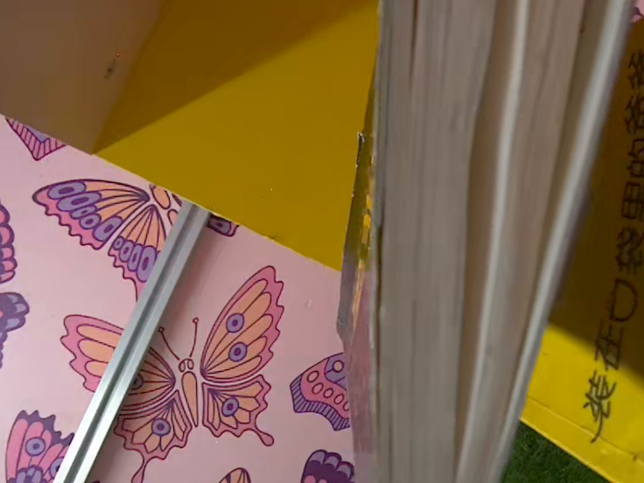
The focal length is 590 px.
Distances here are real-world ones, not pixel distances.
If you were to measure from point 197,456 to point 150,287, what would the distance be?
0.648 feet

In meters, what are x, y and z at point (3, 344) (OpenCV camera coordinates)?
(-0.336, 0.104, 0.720)

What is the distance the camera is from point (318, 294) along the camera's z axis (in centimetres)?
73.1

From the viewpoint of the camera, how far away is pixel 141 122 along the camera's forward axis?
0.31 meters

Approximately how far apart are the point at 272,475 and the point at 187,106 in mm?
541

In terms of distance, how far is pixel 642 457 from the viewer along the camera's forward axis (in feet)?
0.47

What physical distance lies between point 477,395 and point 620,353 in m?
0.11

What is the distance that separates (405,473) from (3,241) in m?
0.73

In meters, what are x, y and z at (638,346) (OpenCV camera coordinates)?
(0.090, 0.028, 0.156)

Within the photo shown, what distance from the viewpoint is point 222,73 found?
0.31 m

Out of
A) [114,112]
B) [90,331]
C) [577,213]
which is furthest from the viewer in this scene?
[90,331]

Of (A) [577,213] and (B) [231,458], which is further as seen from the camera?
(B) [231,458]

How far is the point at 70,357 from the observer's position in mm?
723

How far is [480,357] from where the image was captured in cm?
7.2

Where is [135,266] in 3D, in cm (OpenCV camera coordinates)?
(-20.3, 2.5, 71.9)

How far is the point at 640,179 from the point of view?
0.582 ft

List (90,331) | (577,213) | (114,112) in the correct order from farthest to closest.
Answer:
(90,331) → (114,112) → (577,213)

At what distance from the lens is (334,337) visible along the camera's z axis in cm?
73.4

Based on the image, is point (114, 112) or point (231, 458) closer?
point (114, 112)

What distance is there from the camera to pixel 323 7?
31.4cm

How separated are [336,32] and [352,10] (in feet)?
0.05

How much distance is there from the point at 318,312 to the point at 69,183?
1.004 feet
